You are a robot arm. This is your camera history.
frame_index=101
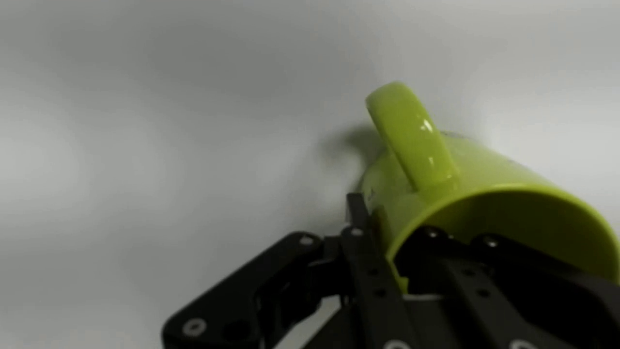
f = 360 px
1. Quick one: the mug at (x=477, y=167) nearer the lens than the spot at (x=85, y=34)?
yes
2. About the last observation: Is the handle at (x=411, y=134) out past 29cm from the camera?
no
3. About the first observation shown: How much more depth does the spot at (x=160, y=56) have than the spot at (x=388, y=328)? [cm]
11.9
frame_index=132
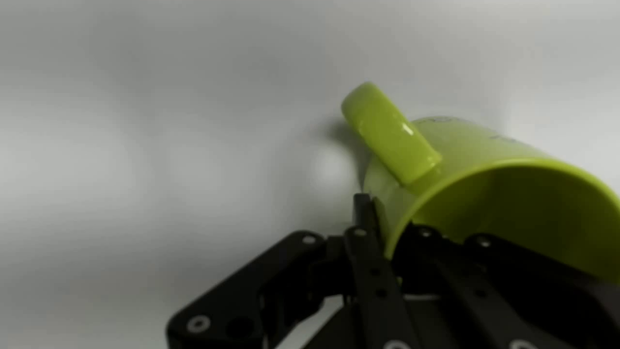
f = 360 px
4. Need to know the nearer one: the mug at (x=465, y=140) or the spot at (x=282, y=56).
mug at (x=465, y=140)
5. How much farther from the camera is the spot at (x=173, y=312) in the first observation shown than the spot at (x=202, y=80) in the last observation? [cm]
3.6
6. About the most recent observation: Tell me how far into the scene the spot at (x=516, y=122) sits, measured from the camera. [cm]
19.9
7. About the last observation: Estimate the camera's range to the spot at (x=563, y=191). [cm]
15.5
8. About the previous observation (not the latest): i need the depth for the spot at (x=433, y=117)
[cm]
19.6
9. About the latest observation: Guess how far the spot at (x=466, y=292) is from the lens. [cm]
9.0
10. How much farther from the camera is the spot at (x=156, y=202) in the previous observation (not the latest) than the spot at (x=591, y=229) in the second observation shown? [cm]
7.6
